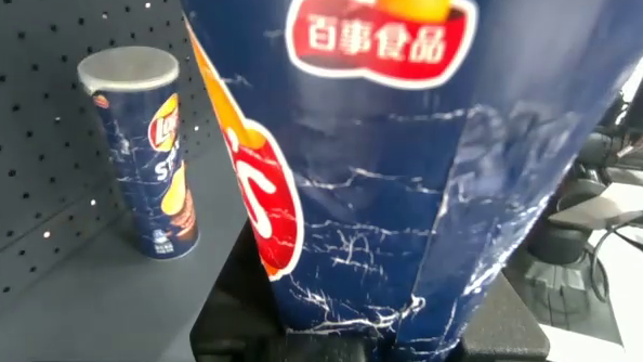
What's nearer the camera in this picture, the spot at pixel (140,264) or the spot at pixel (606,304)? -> the spot at pixel (140,264)
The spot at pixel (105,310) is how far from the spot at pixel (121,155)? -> 14.5 cm
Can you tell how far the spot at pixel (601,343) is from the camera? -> 40.2 cm
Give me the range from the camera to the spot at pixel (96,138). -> 35.0 cm
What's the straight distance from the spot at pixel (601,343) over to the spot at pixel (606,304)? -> 6.6 cm
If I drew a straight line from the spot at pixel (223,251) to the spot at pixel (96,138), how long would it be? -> 17.2 cm
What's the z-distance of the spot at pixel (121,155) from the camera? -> 29.5 cm
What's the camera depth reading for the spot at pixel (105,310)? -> 32.2 cm
